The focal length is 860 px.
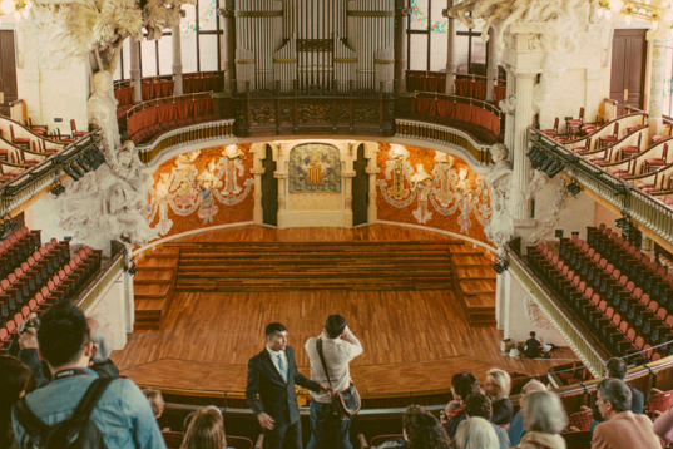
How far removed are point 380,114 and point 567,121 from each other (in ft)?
16.7

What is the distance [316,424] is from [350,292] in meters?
14.9

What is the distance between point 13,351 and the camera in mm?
7959

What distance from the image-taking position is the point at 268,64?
75.3ft

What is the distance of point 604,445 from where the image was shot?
500 cm

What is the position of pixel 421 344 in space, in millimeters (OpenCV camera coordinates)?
(1908, 2661, 19526)

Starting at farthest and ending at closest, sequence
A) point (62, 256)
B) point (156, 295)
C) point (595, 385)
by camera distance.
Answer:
point (156, 295) → point (62, 256) → point (595, 385)

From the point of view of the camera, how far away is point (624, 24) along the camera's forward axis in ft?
76.5

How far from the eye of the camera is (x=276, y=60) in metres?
22.9

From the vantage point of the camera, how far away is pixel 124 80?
2301 cm

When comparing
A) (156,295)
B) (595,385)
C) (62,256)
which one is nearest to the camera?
(595,385)

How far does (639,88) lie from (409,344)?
12368 millimetres

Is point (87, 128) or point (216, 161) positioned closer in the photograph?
point (87, 128)

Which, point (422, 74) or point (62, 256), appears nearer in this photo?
point (62, 256)

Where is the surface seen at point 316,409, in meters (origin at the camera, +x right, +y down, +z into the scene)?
(-0.17, 1.60, 7.63)

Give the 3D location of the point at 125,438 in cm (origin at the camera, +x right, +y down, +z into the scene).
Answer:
(-76, 76, 316)

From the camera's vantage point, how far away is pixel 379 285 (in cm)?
2292

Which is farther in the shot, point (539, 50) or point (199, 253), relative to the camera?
point (199, 253)

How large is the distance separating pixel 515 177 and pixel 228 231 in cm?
899

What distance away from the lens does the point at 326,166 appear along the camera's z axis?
2519 centimetres

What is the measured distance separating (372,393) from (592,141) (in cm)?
763

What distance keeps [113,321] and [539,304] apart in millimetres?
9503

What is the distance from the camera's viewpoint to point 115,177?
2008cm
